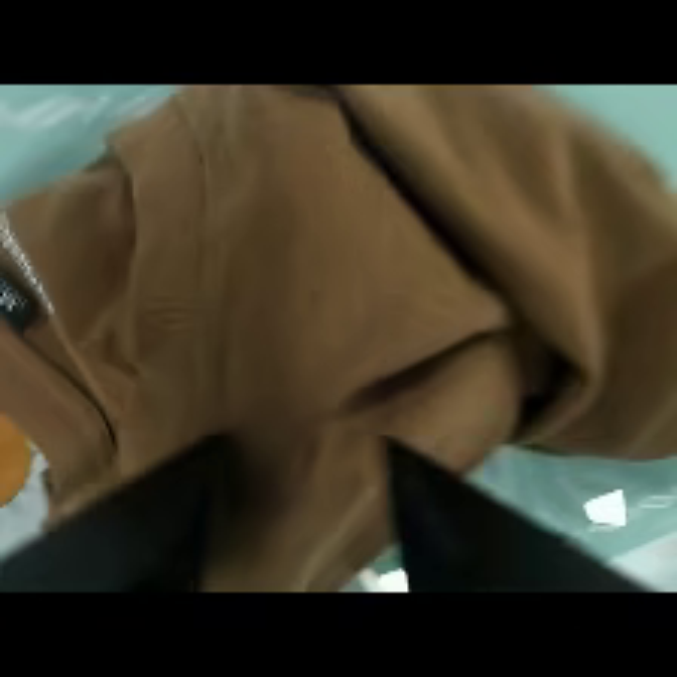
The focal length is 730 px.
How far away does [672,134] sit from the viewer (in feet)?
1.228

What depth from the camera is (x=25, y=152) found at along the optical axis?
0.252m

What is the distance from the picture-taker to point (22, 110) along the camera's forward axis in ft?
0.827

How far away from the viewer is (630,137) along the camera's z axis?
36.3 centimetres

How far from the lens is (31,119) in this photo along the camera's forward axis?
9.97 inches

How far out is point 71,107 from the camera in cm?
25.9
